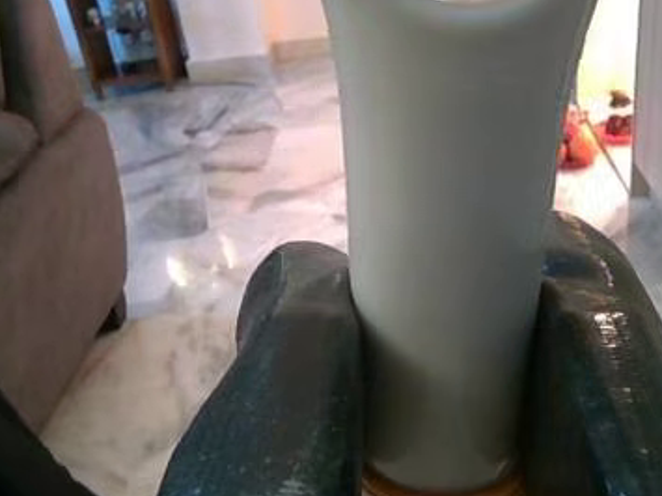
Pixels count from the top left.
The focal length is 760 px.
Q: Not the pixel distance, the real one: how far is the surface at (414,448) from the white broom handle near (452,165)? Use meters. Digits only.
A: 0.035
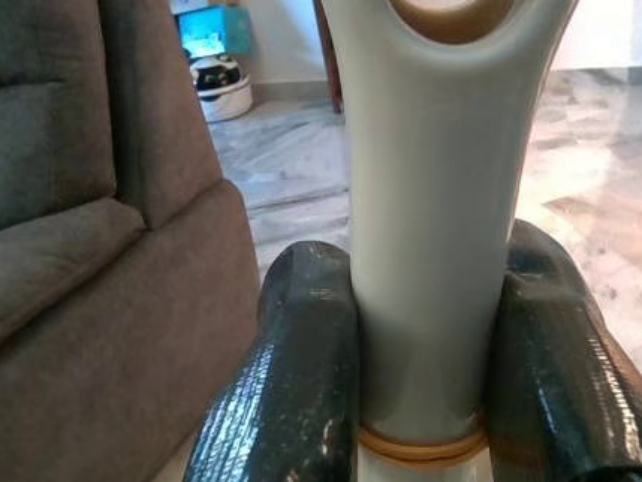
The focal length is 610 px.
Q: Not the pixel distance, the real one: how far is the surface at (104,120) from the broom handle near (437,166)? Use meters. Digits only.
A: 0.892
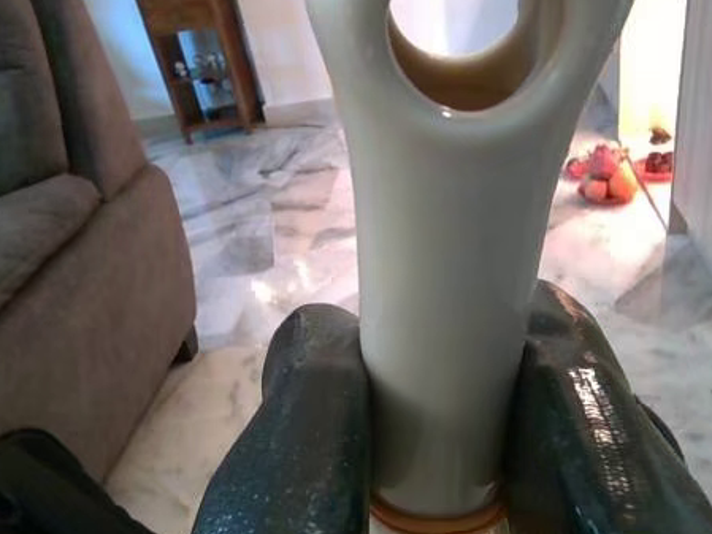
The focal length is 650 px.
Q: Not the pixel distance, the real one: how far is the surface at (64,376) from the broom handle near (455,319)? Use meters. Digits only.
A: 1.010
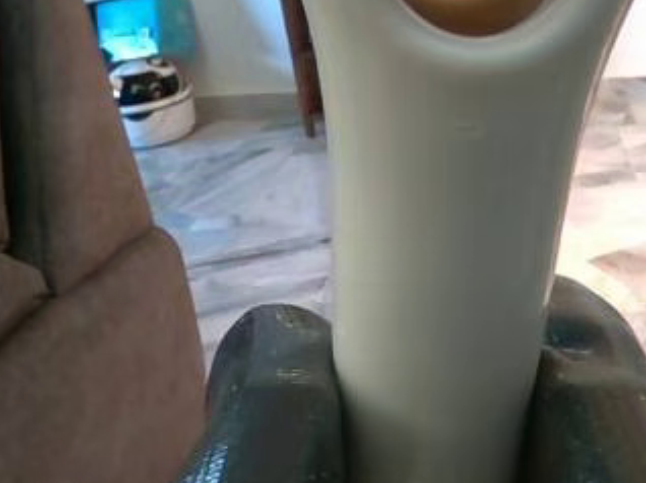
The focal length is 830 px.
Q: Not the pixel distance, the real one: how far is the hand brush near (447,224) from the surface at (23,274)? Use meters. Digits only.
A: 0.885
